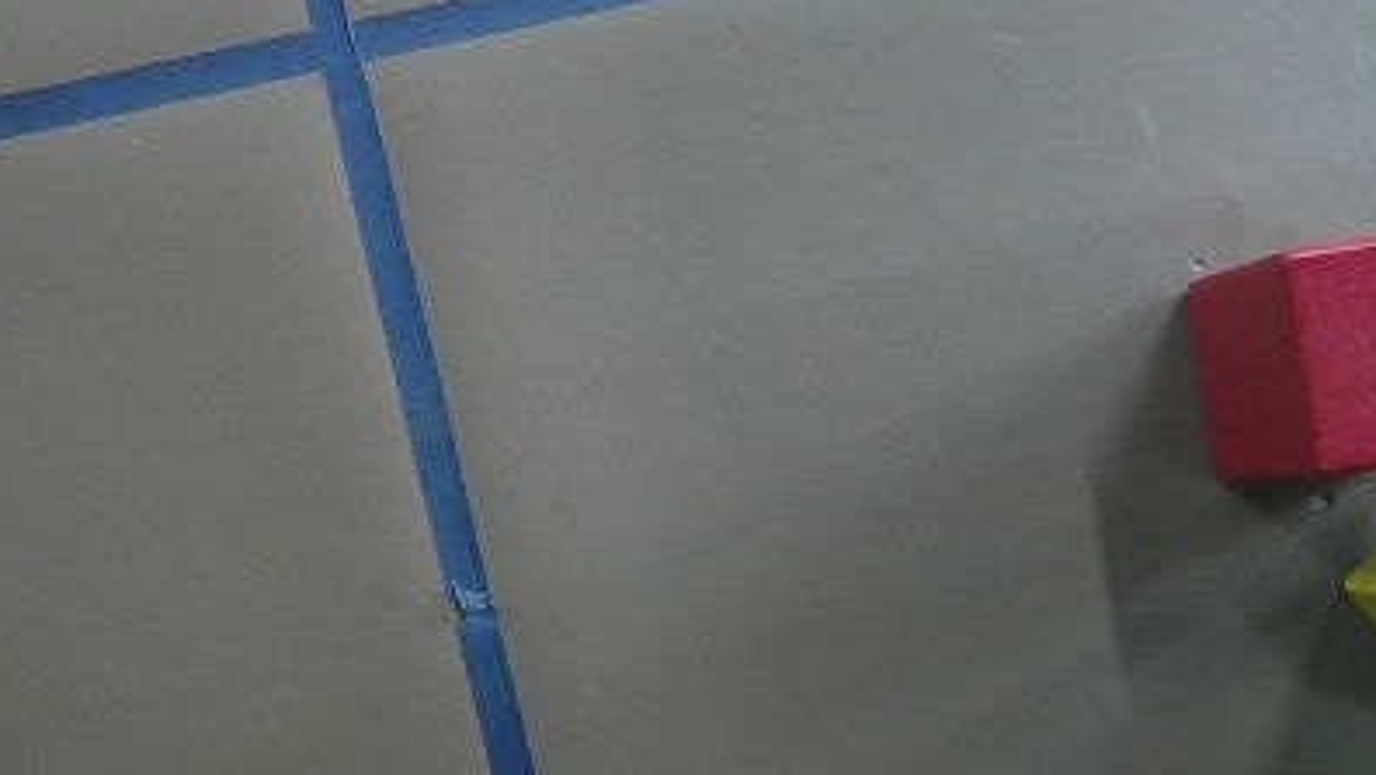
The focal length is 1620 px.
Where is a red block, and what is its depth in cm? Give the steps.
Position in the image: (1346, 356)
Edge pixels: (1337, 246), (1371, 466)
Size in the image = sqrt((1371 - 1337)^2 + (466 - 246)^2) = 223 px
True size ≈ 4.7 cm
Depth = focal length * true size / size in the image = 1620 * 4.7 / 223 = 34.1 cm
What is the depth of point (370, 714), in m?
0.369
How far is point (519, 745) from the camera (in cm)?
37.2
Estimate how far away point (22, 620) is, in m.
0.363
